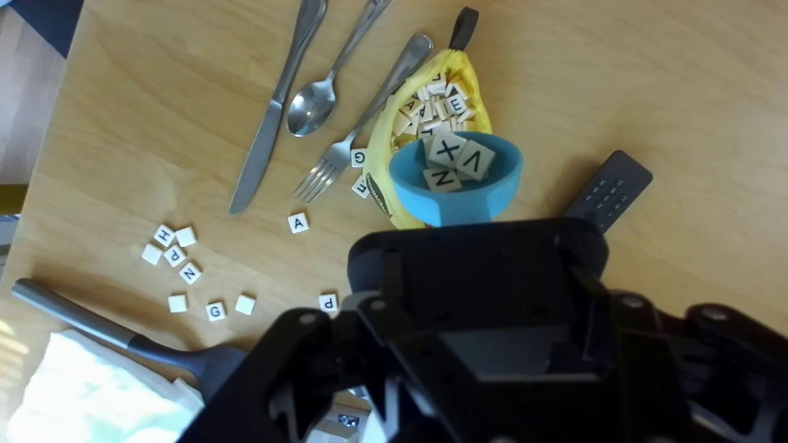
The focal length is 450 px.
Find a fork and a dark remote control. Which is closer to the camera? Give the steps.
Fork: pixel (337, 159), depth ≈ 48.1 cm
Dark remote control: pixel (609, 190), depth ≈ 43.3 cm
Compare the depths: 43.3 < 48.1
Closer: dark remote control
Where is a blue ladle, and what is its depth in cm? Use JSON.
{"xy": [455, 210], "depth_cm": 19.9}
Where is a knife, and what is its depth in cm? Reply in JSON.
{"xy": [264, 135], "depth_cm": 48.4}
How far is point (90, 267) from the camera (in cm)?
52.4
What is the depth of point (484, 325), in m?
0.136
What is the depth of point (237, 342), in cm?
51.8
